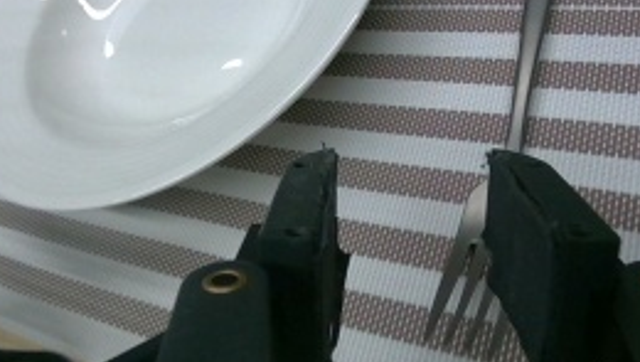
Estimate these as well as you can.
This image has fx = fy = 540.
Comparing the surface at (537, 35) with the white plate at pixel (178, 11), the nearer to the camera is the surface at (537, 35).
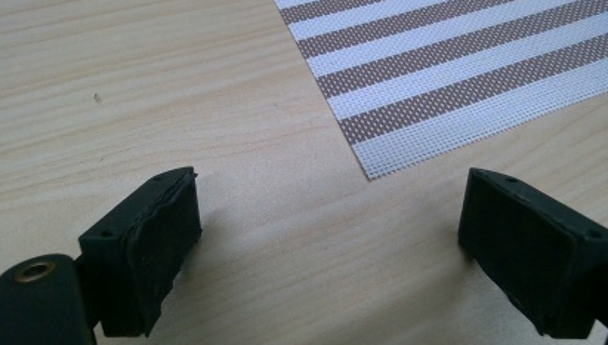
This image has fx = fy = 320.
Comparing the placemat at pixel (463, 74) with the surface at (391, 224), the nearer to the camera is the surface at (391, 224).
